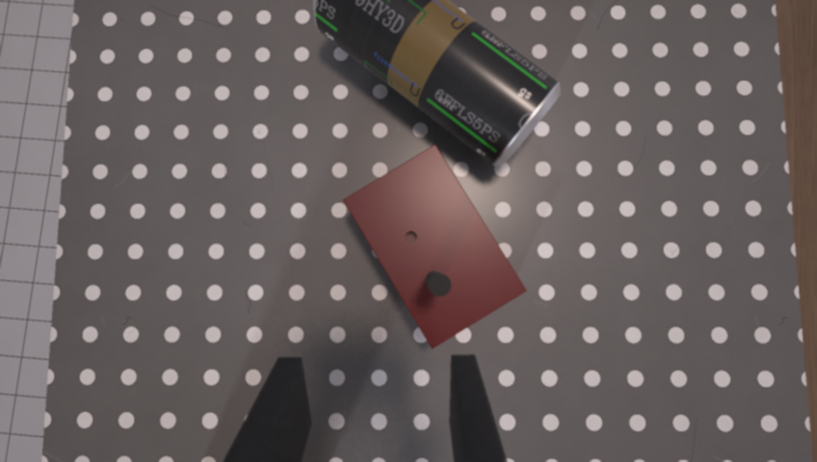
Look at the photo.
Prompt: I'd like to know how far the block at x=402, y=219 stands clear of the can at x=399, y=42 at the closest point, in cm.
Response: 1.3

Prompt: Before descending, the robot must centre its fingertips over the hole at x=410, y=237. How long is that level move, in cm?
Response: 4.8

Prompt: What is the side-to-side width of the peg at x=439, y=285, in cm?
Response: 0.9

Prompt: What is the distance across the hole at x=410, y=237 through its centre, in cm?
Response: 0.6

